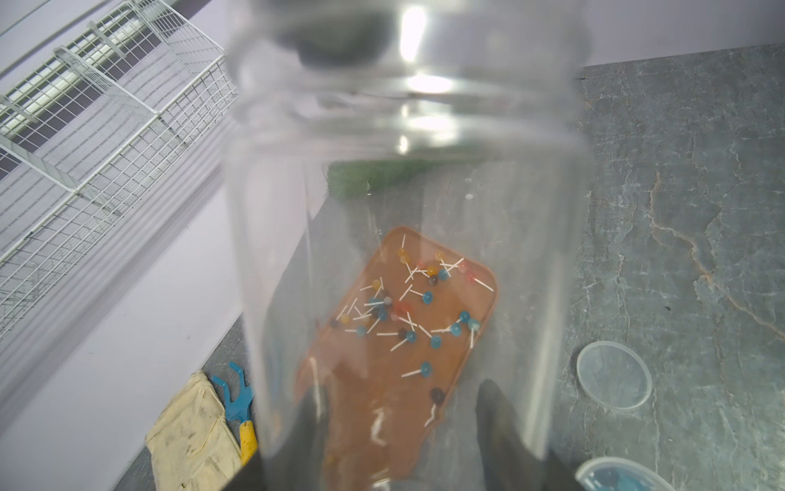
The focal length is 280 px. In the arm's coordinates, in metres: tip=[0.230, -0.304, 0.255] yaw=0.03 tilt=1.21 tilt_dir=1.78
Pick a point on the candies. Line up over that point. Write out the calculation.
Candies: at (404, 307)
Going straight down, the gripper lands at: (505, 457)
Offset right in the image ≈ -0.089 m
Offset up in the image ≈ 0.157 m
Image right, in the arm's axes = (cos(yaw), sin(yaw)) = (cos(0.03), sin(0.03)) = (1.000, 0.030)
Image up, in the arm's axes = (-sin(yaw), cos(yaw)) = (-0.030, 1.000)
Move = offset right * image right + offset up * image up = -0.089 * (1.000, 0.030) + 0.157 * (-0.030, 1.000) = (-0.094, 0.154) m
New position = tip + move = (0.230, -0.304) + (-0.094, 0.154) = (0.136, -0.150) m
Distance to move = sqrt((-0.094)^2 + 0.154^2) = 0.180 m
Lined up already (within 0.02 m)? 0.180 >= 0.02, so no
